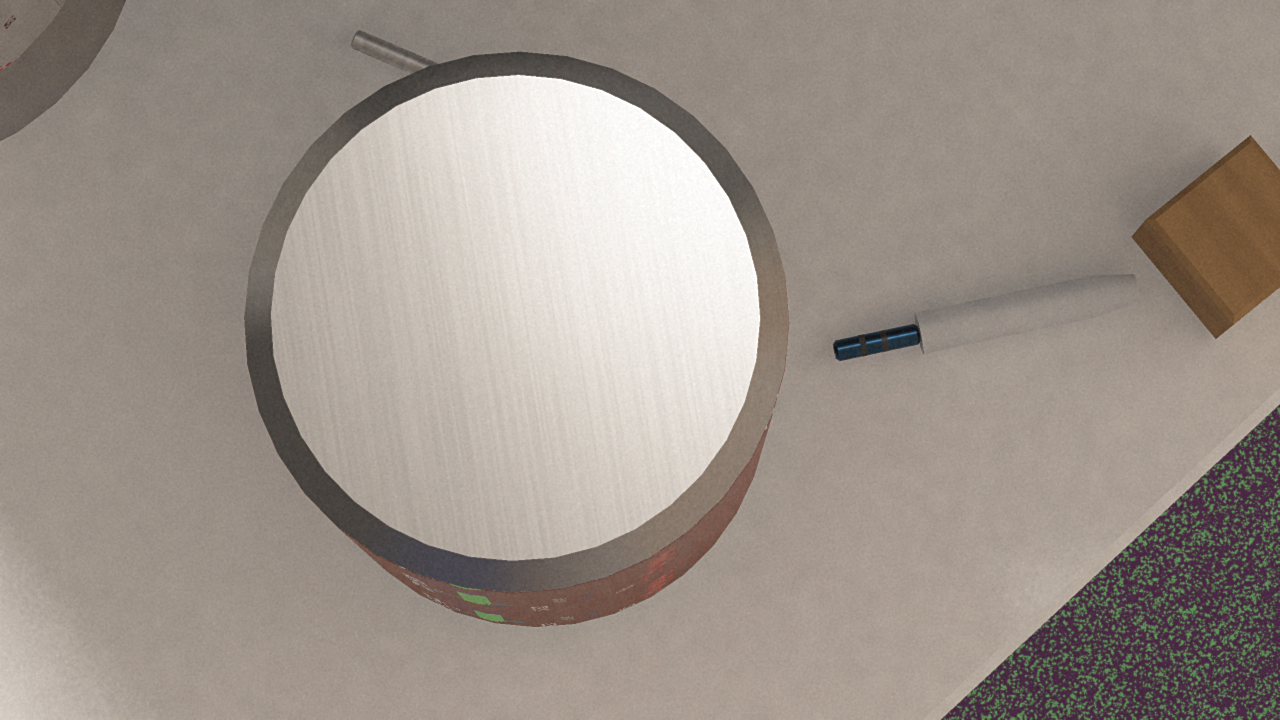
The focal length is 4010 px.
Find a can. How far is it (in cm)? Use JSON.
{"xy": [520, 335], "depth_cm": 54.0}
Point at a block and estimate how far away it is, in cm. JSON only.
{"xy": [1221, 237], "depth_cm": 63.1}
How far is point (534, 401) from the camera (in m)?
0.539
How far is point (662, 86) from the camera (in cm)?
65.6
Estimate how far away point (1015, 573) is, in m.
0.647
